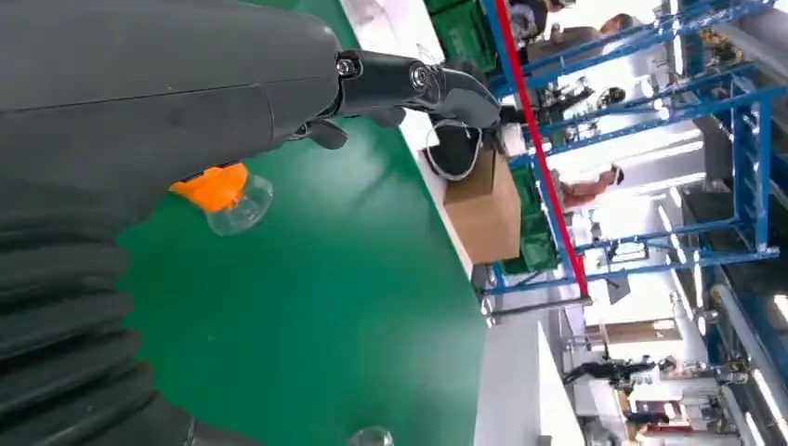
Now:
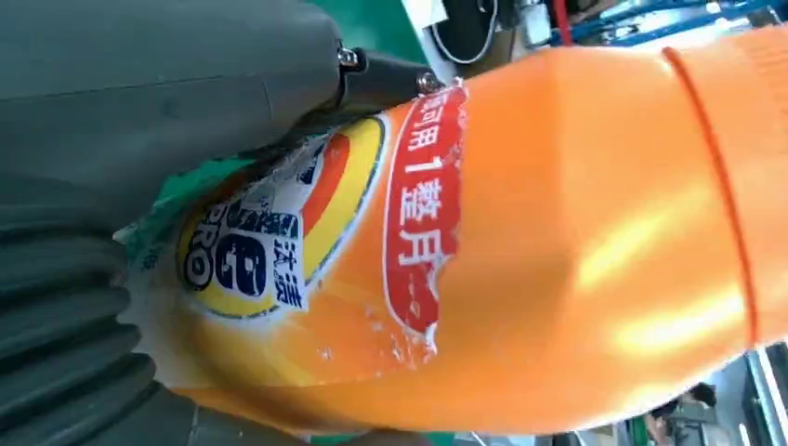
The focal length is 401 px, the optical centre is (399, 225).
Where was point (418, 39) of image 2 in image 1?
[417, 161]
